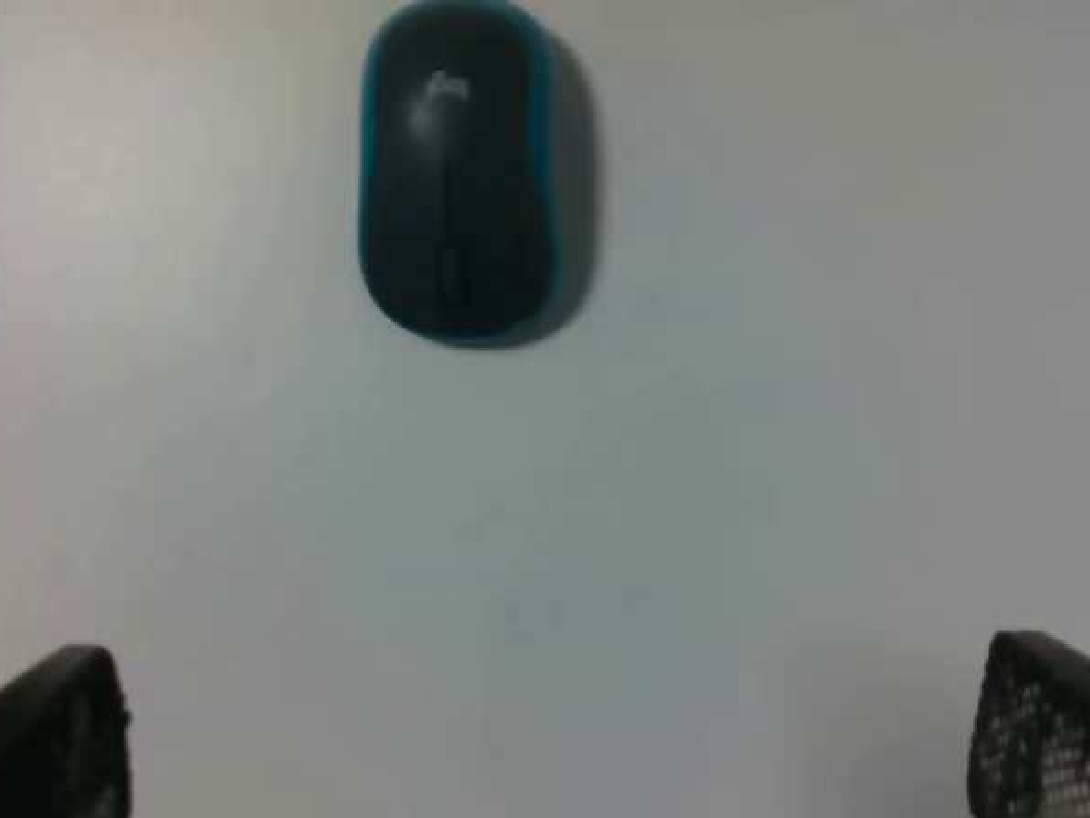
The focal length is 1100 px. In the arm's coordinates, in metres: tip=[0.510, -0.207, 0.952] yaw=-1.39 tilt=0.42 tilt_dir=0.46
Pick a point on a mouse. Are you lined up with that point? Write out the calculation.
Mouse: at (454, 174)
Going straight down, the gripper lands at: (599, 554)
Gap right in the picture: about -0.037 m
Gap up in the picture: about 0.104 m
Picture right, in the arm's axes = (cos(yaw), sin(yaw)) = (cos(-1.39), sin(-1.39)) = (0.180, -0.984)
Picture up, in the arm's axes = (-sin(yaw), cos(yaw)) = (0.984, 0.180)
Move = gap right * picture right + gap up * picture up = -0.037 * (0.180, -0.984) + 0.104 * (0.984, 0.180) = (0.096, 0.055) m
Target = tip + move = (0.510, -0.207) + (0.096, 0.055) = (0.606, -0.152) m
Distance to move = sqrt(0.096^2 + 0.055^2) = 0.111 m
Lined up (within 0.02 m)? 0.111 >= 0.02, so no
